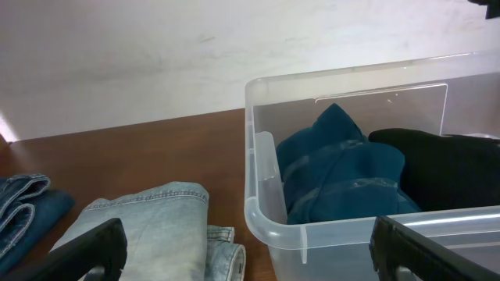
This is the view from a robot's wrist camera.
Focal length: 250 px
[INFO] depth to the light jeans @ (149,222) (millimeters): 278
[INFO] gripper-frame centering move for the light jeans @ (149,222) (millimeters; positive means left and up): 111, -131
